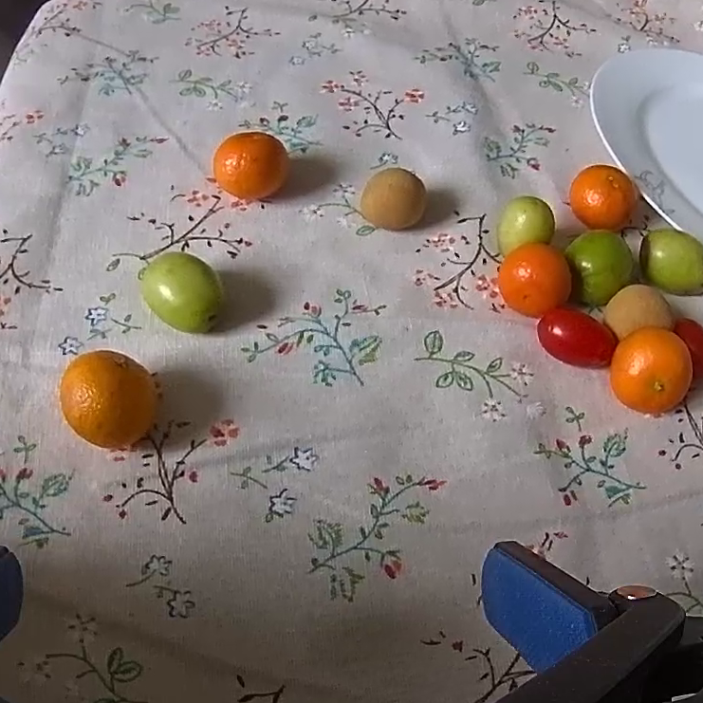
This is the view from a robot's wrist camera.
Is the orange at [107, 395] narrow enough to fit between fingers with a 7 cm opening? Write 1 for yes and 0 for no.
1
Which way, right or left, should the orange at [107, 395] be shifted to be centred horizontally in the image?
right
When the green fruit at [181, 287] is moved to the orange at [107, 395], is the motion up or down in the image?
down
